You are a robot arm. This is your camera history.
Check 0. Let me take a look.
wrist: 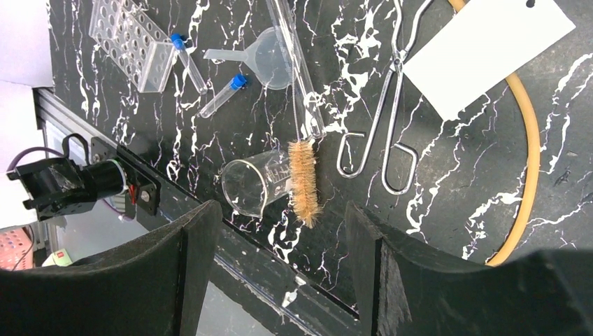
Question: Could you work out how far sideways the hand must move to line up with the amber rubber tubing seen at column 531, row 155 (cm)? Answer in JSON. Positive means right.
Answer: {"right_cm": 18.6}

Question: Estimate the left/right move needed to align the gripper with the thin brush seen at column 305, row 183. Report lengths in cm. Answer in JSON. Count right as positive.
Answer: {"right_cm": 1.8}

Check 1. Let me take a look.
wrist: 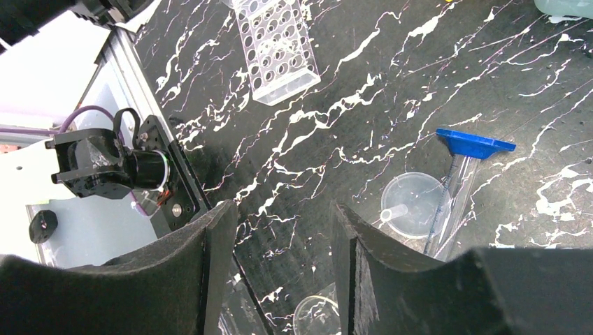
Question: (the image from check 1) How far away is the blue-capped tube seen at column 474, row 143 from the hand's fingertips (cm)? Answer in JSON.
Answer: {"answer_cm": 16.5}

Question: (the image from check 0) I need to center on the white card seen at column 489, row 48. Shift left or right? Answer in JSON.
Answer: {"answer": "right"}

